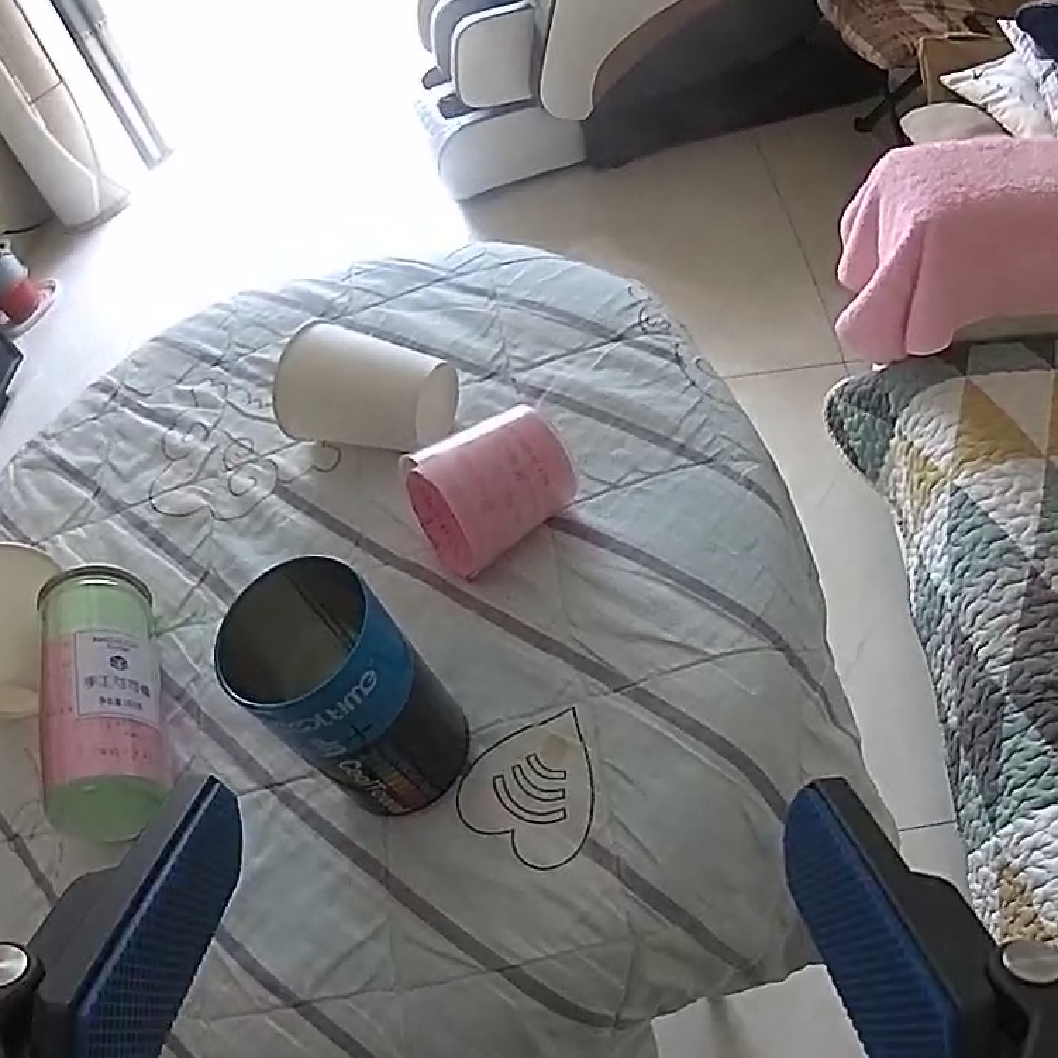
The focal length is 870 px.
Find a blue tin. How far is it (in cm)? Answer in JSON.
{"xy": [338, 683], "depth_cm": 29.3}
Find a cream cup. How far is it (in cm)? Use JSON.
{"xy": [0, 631], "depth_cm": 43.5}
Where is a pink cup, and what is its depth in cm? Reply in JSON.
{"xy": [486, 490], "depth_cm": 39.8}
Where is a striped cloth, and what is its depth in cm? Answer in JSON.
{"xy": [667, 505], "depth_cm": 42.8}
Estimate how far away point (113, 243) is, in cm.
233.1
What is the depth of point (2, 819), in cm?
42.2
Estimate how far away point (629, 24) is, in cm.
152.5
